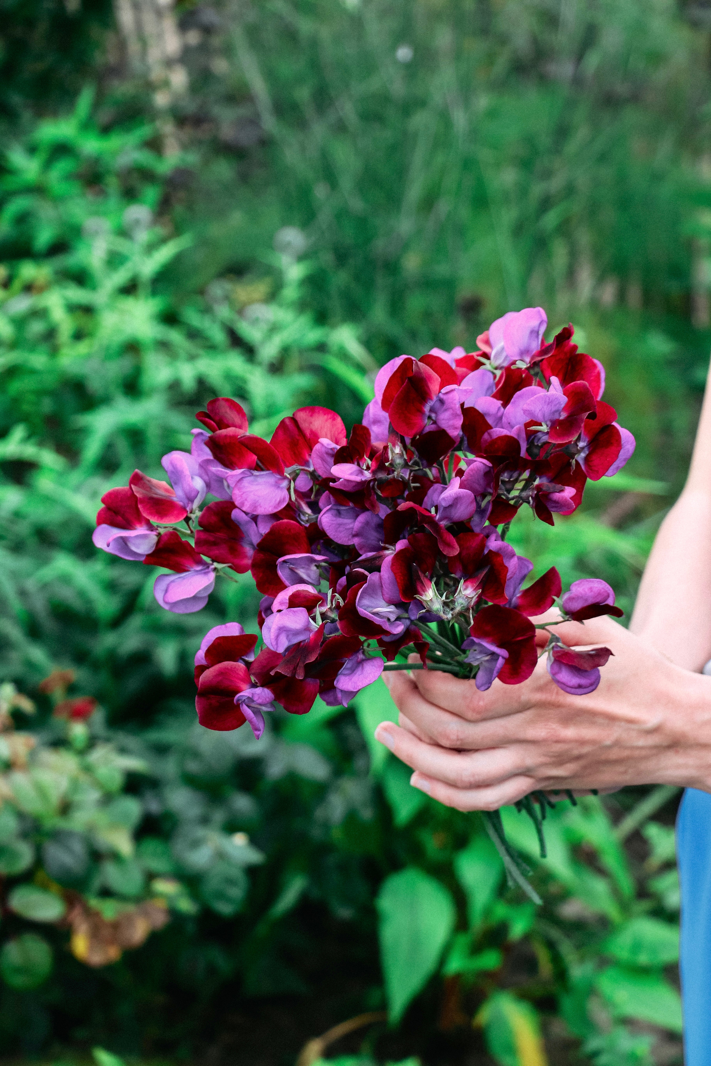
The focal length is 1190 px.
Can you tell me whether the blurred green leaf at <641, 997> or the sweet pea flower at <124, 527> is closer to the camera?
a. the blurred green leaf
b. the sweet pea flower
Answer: b
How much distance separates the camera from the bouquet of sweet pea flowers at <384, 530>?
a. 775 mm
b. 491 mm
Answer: b
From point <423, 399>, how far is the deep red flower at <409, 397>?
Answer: 6 mm
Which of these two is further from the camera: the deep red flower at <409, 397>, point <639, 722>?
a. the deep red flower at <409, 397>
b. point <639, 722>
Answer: b
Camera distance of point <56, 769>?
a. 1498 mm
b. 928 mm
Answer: b
